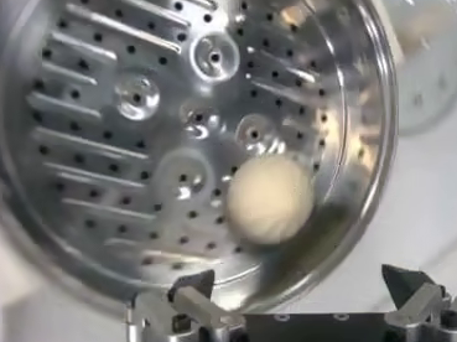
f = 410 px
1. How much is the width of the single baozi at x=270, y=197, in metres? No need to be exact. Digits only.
0.07
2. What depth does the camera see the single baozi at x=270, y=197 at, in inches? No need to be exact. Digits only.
13
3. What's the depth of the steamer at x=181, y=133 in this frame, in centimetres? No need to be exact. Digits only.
33
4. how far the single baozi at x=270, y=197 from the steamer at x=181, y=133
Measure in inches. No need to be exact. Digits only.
4
